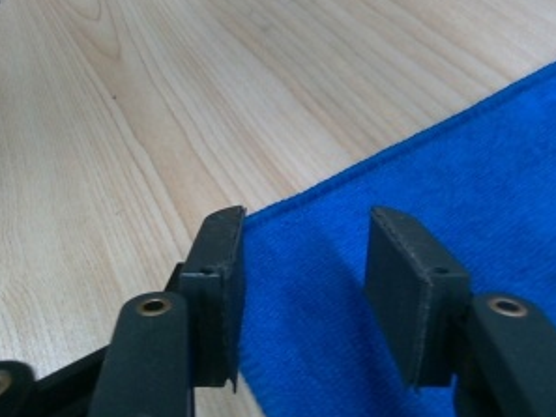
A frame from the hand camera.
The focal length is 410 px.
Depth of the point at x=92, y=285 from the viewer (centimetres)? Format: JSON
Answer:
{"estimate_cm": 14.0}
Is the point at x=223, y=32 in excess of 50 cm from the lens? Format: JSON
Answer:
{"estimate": false}
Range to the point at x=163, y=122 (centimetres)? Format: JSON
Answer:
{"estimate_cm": 17.7}
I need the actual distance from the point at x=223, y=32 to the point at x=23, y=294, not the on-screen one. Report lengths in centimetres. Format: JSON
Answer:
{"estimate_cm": 14.9}
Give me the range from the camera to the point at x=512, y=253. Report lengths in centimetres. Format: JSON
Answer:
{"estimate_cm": 12.9}
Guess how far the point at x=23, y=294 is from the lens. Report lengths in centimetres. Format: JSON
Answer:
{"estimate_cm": 14.1}
